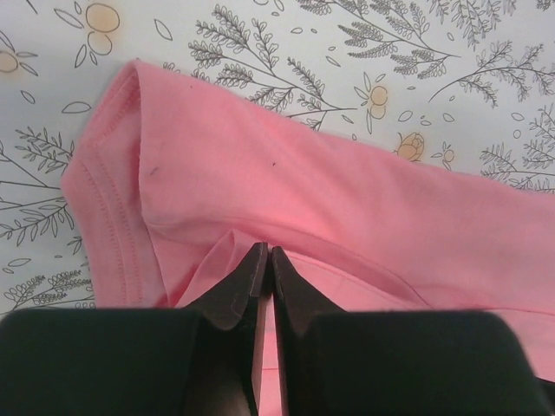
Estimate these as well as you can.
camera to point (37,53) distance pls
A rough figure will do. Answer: Approximately 5 inches
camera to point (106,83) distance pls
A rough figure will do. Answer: Approximately 6 inches
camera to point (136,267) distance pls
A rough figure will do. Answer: Approximately 6 inches
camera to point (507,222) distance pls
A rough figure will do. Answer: Approximately 9 inches
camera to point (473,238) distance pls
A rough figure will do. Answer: Approximately 9 inches
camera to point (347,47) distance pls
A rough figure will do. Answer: Approximately 7 inches
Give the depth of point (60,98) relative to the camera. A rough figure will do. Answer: Approximately 6 inches
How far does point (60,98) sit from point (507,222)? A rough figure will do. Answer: Approximately 11 inches
